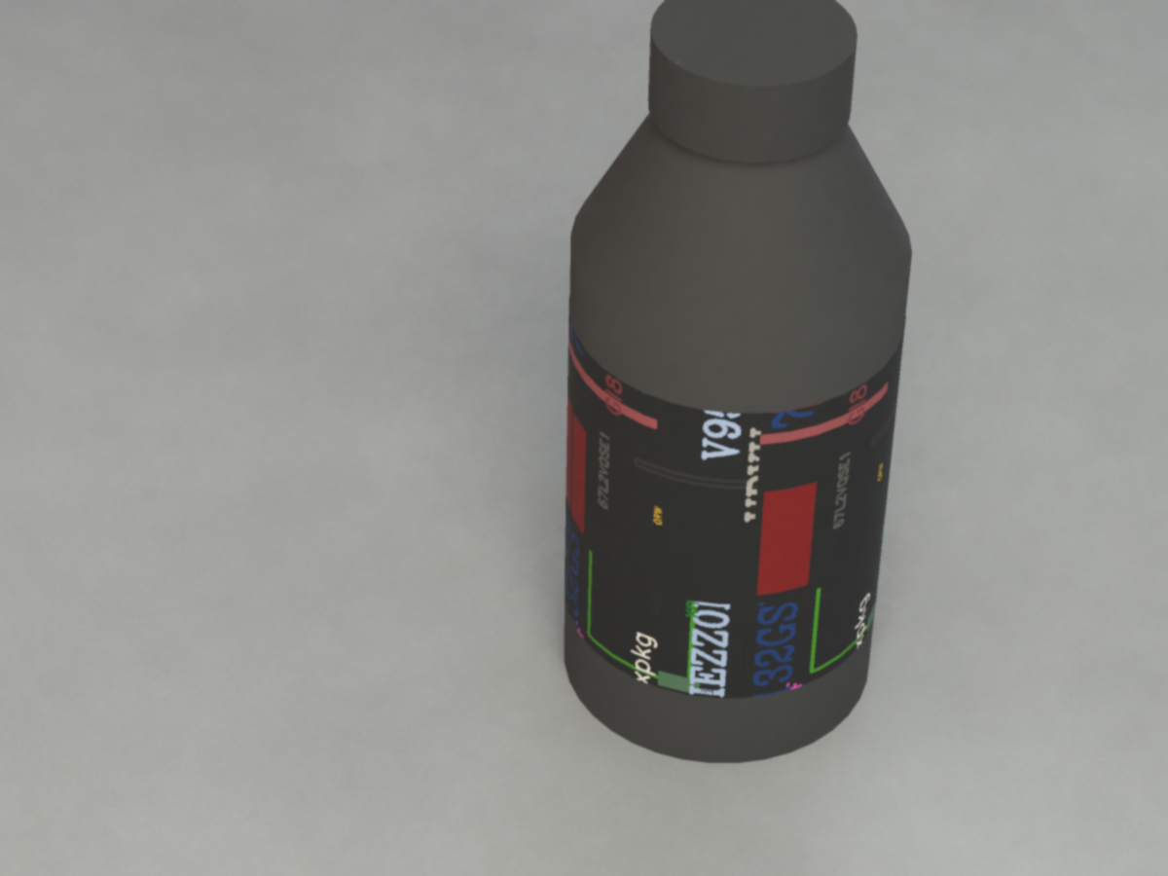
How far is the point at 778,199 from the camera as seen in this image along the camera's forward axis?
44.0cm

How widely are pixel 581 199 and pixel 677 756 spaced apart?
0.161 m

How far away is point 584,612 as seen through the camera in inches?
19.51

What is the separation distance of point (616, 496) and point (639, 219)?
0.158ft

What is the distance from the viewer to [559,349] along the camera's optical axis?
0.584 meters

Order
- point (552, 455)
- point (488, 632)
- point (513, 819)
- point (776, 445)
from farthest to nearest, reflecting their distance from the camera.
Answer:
point (552, 455) → point (488, 632) → point (513, 819) → point (776, 445)

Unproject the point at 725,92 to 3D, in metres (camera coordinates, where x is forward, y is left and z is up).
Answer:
(0.430, -0.020, 0.049)

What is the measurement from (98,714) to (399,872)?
0.062m

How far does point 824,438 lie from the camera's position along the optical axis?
0.459 meters

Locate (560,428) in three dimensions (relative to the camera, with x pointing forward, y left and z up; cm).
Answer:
(56.5, 0.4, 0.2)

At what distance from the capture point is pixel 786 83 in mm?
429

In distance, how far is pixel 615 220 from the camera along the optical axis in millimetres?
452

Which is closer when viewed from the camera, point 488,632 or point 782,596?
point 782,596

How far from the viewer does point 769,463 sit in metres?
0.458

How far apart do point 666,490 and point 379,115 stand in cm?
20.5

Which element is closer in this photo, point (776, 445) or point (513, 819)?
point (776, 445)

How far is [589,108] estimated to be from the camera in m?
0.649
